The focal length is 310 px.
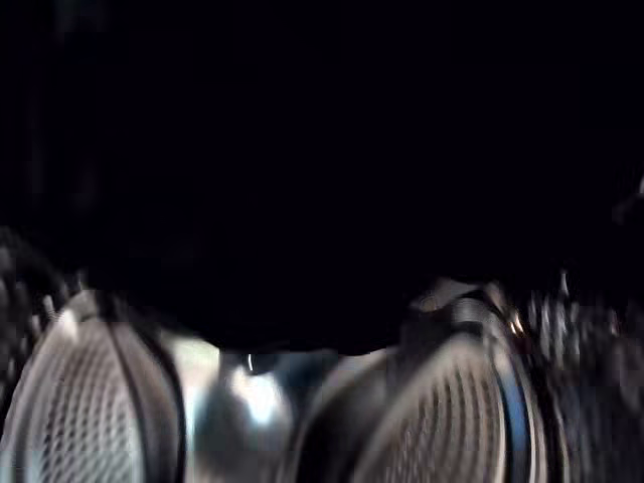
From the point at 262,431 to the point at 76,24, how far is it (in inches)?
3.64

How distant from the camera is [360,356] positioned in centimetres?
6.0

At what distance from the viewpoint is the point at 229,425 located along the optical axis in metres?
0.057

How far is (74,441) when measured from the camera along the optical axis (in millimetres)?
53

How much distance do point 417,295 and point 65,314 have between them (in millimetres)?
69

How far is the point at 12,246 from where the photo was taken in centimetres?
6.1

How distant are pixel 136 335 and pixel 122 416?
1.4 cm

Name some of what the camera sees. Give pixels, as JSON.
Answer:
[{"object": "perforated metal drum wall", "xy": [81, 401]}]

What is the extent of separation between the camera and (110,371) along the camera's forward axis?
2.31 inches

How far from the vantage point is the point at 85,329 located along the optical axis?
0.061 metres

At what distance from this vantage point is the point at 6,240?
0.061 m

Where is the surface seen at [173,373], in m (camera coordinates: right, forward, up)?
(-0.030, 0.061, -0.022)

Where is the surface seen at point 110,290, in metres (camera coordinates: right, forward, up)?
(-0.045, 0.064, -0.006)

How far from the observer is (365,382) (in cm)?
5.8
